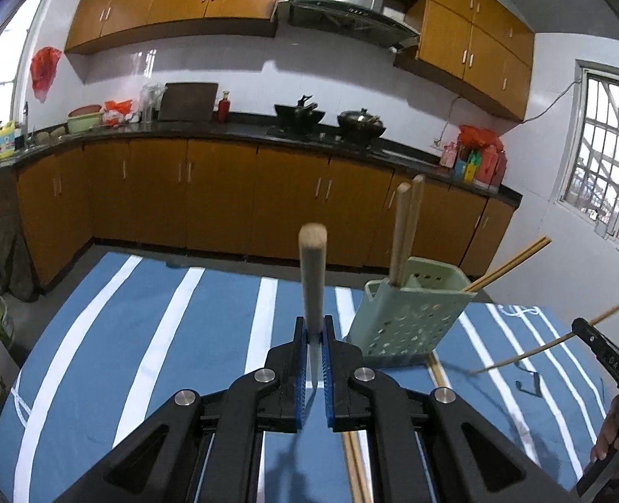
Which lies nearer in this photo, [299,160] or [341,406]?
[341,406]

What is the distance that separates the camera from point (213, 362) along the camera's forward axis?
0.285 metres

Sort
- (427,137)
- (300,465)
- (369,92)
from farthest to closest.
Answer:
(427,137)
(369,92)
(300,465)

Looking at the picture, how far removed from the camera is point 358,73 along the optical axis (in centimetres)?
154.1

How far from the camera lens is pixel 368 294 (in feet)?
0.983

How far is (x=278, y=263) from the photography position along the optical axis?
164.5 centimetres

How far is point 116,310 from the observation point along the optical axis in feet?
0.987

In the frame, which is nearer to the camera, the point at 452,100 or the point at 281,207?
the point at 281,207

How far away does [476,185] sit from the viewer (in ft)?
5.225

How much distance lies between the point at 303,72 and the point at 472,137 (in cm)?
142.0

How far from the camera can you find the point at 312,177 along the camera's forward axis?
1.358 m

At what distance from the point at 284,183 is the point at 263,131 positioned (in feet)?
1.205

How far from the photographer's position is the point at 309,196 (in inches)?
55.53

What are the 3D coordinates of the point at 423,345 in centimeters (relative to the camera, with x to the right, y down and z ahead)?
(15.8, 13.0, 31.9)

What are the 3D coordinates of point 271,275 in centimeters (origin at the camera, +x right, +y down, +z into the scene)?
(-22.8, 14.0, 152.6)

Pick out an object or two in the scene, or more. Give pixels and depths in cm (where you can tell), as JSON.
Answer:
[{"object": "dark counter", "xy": [240, 132], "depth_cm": 129.0}, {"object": "green perforated holder", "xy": [404, 323], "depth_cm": 28.5}, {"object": "barred window", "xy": [609, 155]}]

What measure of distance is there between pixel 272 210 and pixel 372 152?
2.216 feet

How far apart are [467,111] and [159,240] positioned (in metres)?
2.593
